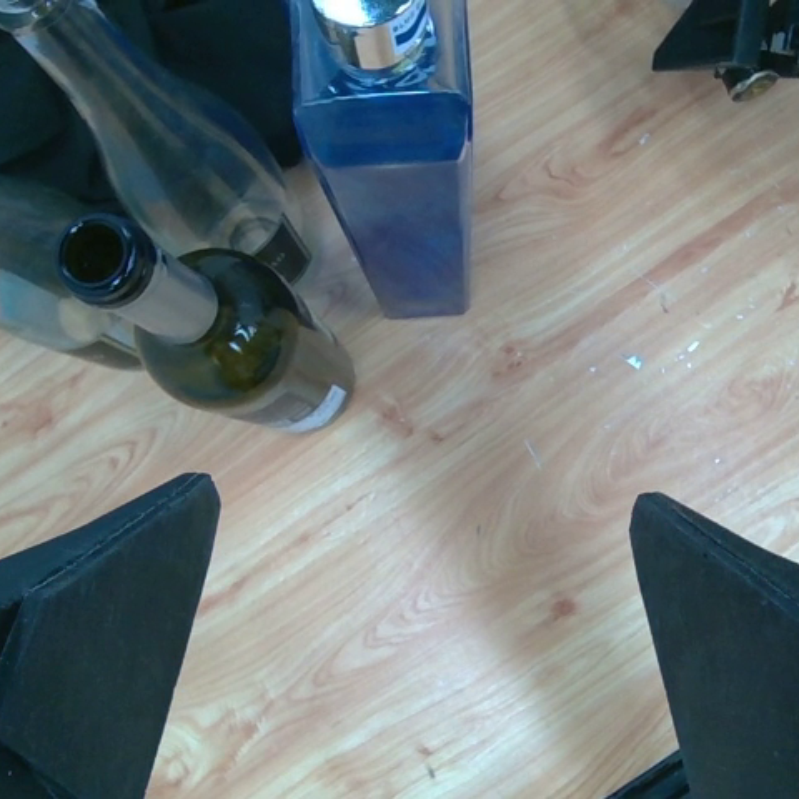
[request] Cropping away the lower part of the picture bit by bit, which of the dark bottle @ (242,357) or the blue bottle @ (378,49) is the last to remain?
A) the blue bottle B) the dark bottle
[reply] A
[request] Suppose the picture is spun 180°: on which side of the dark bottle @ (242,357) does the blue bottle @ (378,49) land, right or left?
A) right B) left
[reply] B
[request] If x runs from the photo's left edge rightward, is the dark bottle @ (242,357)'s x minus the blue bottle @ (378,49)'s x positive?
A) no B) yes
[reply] A
